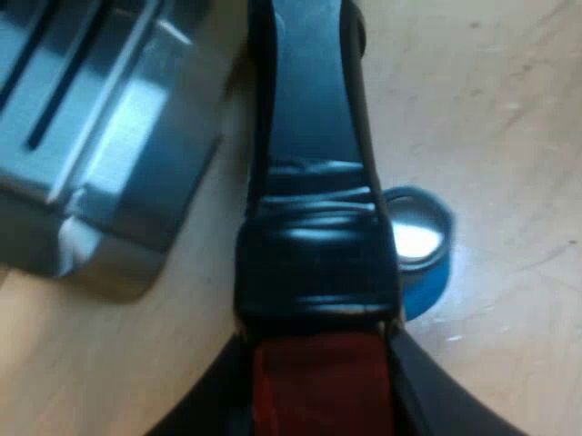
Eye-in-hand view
Check whether the distance from the camera to the spot at pixel (470, 292) exceeds 10cm. Reply YES or NO.
Answer:
YES.
Range to the spot at pixel (378, 288) in cm? Answer in a sentence.
Answer:
The camera is separated from the spot at pixel (378, 288) by 9.0cm.
What's the depth to the spot at pixel (399, 357) in cm? Answer in a sentence.
Answer:
Relative to the camera, the spot at pixel (399, 357) sits at a depth of 9.2cm.
Camera-to-spot at pixel (139, 191) range in cm? Answer in a sentence.
Answer:
The spot at pixel (139, 191) lies at roughly 18.2cm from the camera.
Please compare the spot at pixel (328, 421) and the spot at pixel (94, 253) and say which is nearer to the camera. Answer in a sentence.
Answer:
Of the spot at pixel (328, 421) and the spot at pixel (94, 253), the one in front from the camera's view is the spot at pixel (328, 421).
Please determine how far apart the spot at pixel (328, 421) and the spot at pixel (399, 357) are. Answer in cm. Answer in a sentence.
Answer:
Measured in 3D, the distance from the spot at pixel (328, 421) to the spot at pixel (399, 357) is 1.7cm.
